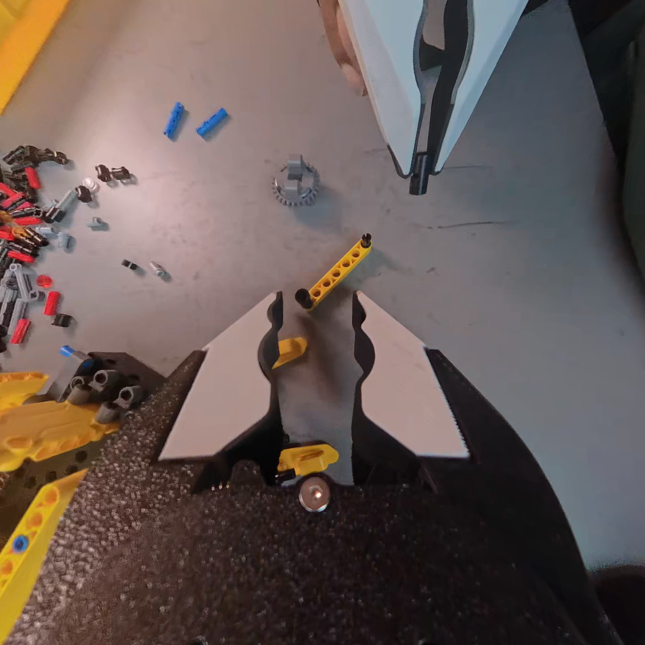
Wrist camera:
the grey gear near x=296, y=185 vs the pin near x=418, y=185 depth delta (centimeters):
2.9
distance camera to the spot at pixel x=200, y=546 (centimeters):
4.5
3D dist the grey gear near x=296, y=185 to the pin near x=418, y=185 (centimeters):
6.6
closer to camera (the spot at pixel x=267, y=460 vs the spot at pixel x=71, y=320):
spot at pixel x=267, y=460
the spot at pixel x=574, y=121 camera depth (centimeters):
16.3
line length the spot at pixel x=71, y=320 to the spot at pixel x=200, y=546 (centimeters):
19.5
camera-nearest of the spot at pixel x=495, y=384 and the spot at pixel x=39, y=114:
spot at pixel x=495, y=384
